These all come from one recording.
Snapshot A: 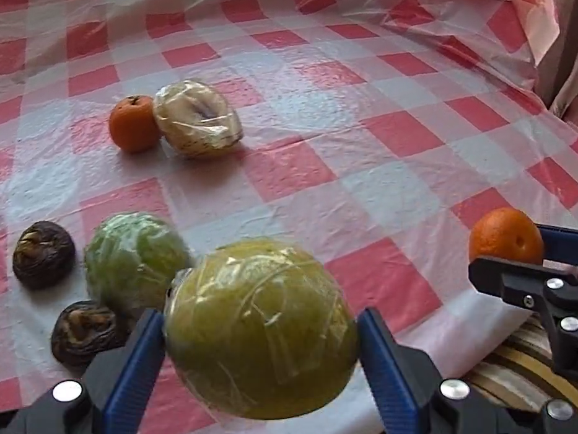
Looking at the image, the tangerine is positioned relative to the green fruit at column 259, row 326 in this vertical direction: up.
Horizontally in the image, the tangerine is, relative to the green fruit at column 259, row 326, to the left.
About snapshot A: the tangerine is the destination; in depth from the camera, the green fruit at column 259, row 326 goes farther
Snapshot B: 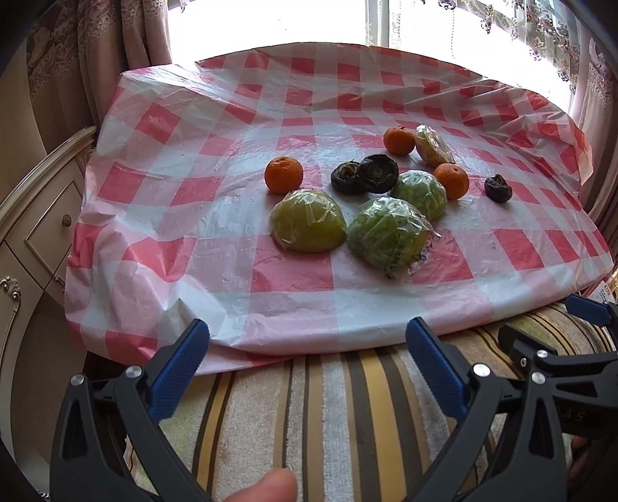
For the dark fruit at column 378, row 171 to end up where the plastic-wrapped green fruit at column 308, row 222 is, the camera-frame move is 0.063 metres left, 0.051 metres down and 0.028 metres back.
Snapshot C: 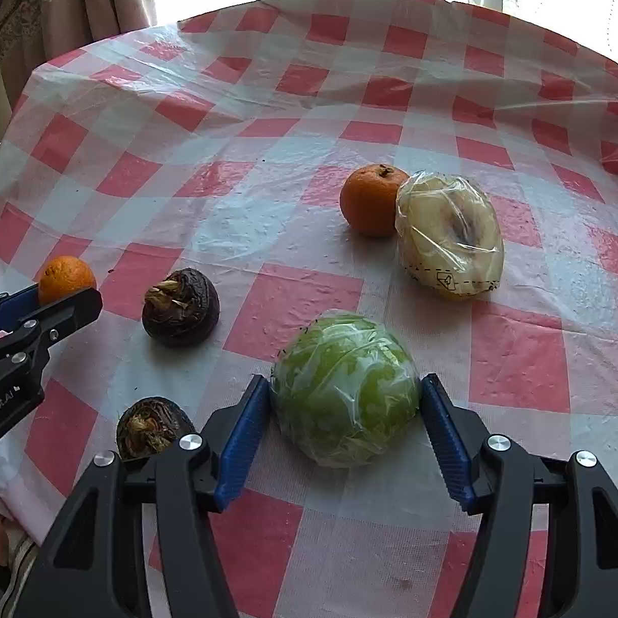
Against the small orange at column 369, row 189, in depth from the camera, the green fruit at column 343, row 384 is closer.
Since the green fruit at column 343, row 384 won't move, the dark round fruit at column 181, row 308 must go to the right in the image to meet it.
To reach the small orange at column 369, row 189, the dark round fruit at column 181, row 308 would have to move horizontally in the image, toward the right.
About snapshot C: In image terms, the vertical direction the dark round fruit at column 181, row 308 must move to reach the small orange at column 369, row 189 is up.
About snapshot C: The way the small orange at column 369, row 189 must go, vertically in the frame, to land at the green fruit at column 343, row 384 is down.
